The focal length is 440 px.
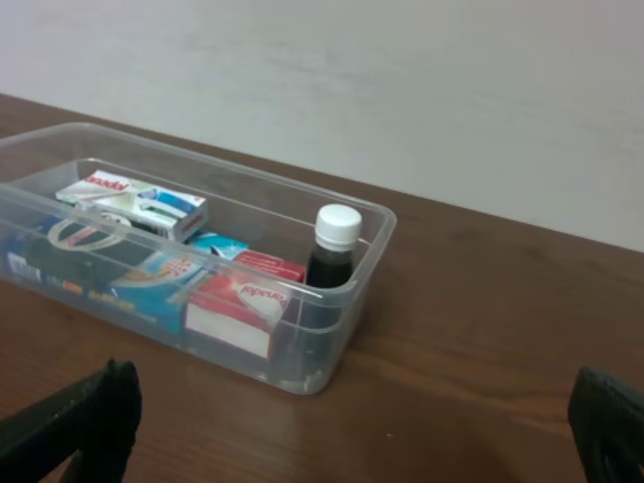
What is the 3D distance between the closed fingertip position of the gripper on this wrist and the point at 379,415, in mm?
217

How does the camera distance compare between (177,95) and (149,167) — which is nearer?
(149,167)

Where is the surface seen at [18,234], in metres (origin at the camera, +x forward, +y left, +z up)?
(0.333, 0.221, 0.005)

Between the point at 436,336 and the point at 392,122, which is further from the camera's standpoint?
the point at 392,122

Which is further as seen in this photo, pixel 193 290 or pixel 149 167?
pixel 149 167

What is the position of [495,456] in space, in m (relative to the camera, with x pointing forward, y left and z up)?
(0.272, -0.112, -0.139)

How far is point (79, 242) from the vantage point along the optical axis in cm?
30.9

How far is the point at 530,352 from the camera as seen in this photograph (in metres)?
0.358

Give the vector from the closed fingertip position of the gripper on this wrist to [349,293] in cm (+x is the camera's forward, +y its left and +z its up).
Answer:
(15.9, -0.9, 0.4)

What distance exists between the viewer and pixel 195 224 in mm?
386

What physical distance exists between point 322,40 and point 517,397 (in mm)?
466

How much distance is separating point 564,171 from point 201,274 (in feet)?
1.529

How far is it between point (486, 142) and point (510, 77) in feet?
0.271

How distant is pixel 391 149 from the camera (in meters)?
0.591

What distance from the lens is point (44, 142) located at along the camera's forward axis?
1.280ft

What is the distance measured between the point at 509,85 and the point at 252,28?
33.6 cm

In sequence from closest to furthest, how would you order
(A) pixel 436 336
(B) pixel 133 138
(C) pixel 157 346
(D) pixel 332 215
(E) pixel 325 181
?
1. (D) pixel 332 215
2. (C) pixel 157 346
3. (A) pixel 436 336
4. (B) pixel 133 138
5. (E) pixel 325 181

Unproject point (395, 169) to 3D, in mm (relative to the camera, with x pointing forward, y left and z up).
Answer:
(602, -103, 100)

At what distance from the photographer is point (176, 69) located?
644mm

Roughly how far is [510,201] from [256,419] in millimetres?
441

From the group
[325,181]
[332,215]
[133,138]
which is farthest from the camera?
[325,181]

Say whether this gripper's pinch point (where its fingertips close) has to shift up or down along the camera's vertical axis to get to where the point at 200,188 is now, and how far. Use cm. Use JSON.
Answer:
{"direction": "up", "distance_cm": 8.2}

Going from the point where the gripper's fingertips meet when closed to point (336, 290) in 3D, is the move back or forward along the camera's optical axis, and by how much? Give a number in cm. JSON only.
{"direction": "forward", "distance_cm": 15.6}

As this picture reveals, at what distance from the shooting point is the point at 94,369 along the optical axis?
0.306 m

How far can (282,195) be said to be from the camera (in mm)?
369

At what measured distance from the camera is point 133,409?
0.320 feet

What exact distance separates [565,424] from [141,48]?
2.278 ft
